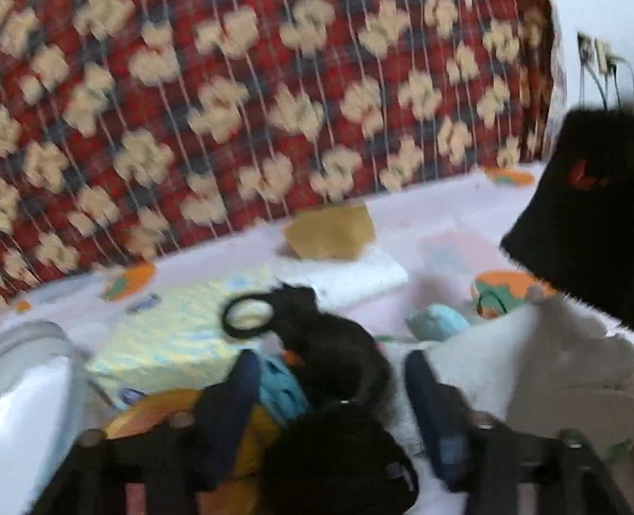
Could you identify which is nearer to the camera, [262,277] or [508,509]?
[508,509]

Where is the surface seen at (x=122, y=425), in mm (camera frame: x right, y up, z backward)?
(-102, -84, -128)

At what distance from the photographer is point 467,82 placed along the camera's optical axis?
0.423m

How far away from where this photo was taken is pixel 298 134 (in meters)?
0.403

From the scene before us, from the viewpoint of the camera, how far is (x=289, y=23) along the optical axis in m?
0.311

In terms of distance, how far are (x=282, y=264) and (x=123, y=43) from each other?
0.338 meters

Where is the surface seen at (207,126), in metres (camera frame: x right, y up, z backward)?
(-0.133, 0.159, -0.354)

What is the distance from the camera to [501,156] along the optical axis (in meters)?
0.501

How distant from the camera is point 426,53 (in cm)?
38.1

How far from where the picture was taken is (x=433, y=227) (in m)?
0.364

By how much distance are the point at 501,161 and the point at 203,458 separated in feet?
2.017

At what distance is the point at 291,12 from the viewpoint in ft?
0.998

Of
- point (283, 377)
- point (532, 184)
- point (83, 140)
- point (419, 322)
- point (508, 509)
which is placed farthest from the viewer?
point (532, 184)

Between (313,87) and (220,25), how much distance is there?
146 millimetres

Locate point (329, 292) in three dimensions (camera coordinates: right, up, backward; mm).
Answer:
(9, -27, -249)

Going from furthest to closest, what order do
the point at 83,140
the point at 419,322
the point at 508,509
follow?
the point at 83,140 → the point at 419,322 → the point at 508,509

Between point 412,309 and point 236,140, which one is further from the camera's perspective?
point 236,140

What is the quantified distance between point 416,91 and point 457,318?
1.218 feet

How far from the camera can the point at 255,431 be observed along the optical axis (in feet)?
0.418

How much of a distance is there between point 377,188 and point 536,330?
38.0cm

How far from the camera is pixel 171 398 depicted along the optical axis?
0.142 meters

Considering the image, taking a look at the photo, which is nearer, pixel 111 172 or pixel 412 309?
pixel 412 309

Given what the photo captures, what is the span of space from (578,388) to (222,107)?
41.6 centimetres
